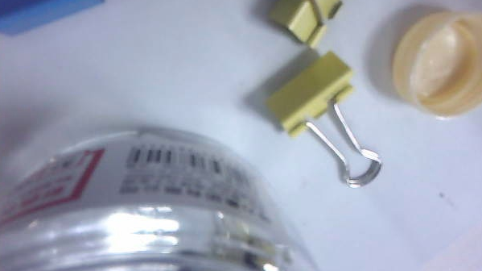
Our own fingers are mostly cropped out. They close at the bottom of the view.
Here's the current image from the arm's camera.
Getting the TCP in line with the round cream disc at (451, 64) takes 7.2 cm to the right and 3.7 cm up.
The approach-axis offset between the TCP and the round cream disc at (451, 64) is 4.9 cm.
